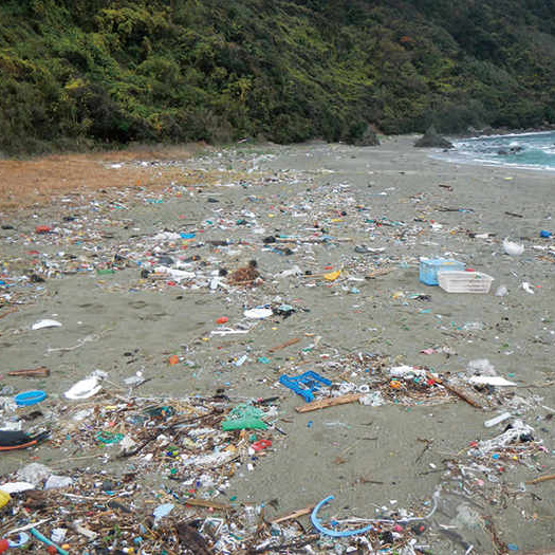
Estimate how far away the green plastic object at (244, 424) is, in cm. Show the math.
Edge pixels: (221, 425), (265, 423)
Real size: about 27.3 cm
Size in pixels = sqrt((265 - 221)^2 + (425 - 423)^2) = 44 px
Focal length: about 450 px
Depth = focal length * real size / size in pixels = 450 * 27.3 / 44 = 279.2 cm
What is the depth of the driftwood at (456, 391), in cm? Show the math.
Edge pixels: (425, 373), (480, 408)
Real size: about 47.3 cm
Size in pixels = sqrt((480 - 425)^2 + (408 - 373)^2) = 65 px
Depth = focal length * real size / size in pixels = 450 * 47.3 / 65 = 327.5 cm
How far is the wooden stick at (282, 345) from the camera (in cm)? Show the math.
Edge pixels: (268, 351), (300, 338)
Real size: about 29.5 cm
Size in pixels = sqrt((300 - 268)^2 + (351 - 338)^2) = 35 px
Depth = focal length * real size / size in pixels = 450 * 29.5 / 35 = 379.3 cm
